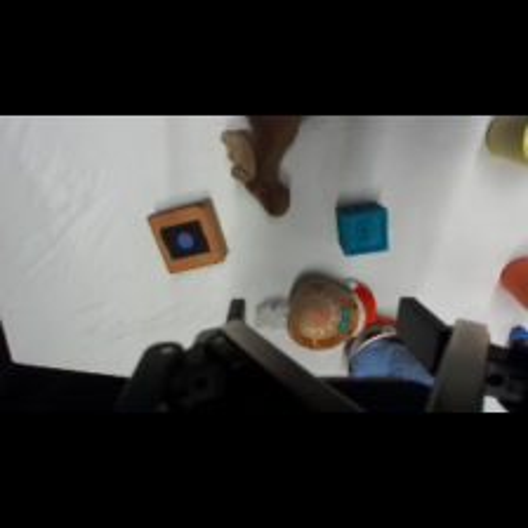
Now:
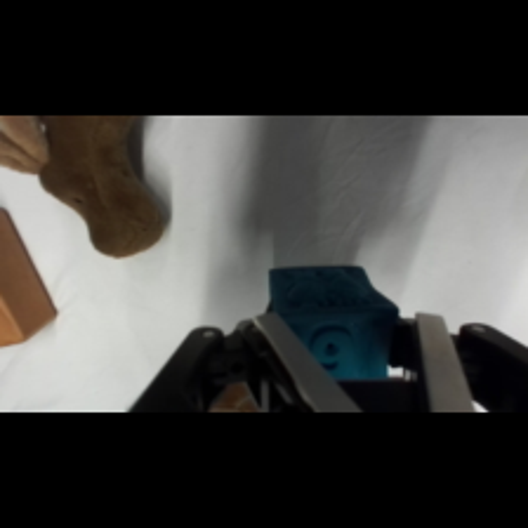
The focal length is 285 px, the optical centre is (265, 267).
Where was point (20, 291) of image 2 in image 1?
[220, 237]
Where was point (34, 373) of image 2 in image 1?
[213, 284]
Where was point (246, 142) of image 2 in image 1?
[327, 160]
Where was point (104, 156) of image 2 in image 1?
[274, 174]
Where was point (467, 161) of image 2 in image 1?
[440, 162]
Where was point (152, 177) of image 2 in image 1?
[281, 180]
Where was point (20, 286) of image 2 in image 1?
[219, 235]
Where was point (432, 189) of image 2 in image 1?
[422, 177]
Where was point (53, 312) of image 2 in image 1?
[227, 250]
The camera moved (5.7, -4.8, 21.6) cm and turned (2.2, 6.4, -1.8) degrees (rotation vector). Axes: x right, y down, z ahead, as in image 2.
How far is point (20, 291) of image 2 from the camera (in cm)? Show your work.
Match in image 1: (220, 237)
Lens distortion: small
Without the rotation = (220, 237) rotated by (-2.2, -6.4, 1.8) degrees = (188, 246)
Disparity in x = 188 − 20 = 168 px
Pixels from centre = 188 − 265 = -77 px
Depth = (focal length × move right − pixels from centre × move ahead) ÷ disparity = (285 × 5.7 − (-77) × 21.6) ÷ 168 = (1624.5 − (-1663.2)) ÷ 168 = 3287.7 ÷ 168 = 19.6 cm
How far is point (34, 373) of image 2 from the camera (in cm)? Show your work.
Match in image 1: (213, 284)
Lens distortion: small
Without the rotation = (213, 284) rotated by (-2.2, -6.4, 1.8) degrees = (178, 293)
Disparity in x = 178 − 34 = 144 px
Pixels from centre = 178 − 265 = -87 px
Depth = (focal length × move right − pixels from centre × move ahead) ÷ disparity = (285 × 5.7 − (-87) × 21.6) ÷ 144 = (1624.5 − (-1879.2)) ÷ 144 = 3503.7 ÷ 144 = 24.3 cm
